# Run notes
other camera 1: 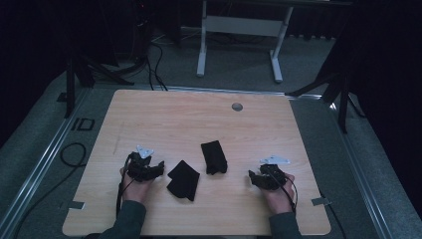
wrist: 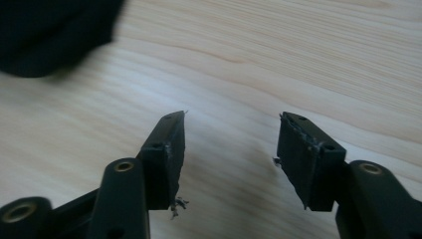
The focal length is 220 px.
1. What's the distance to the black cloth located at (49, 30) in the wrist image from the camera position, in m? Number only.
0.128
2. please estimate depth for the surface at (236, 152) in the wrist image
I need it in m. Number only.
0.117
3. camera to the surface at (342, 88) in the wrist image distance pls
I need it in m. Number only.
0.135
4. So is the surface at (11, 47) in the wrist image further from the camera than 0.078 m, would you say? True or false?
true
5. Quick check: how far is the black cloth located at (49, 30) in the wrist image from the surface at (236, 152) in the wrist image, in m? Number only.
0.131
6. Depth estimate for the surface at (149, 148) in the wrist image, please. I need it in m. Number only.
0.069
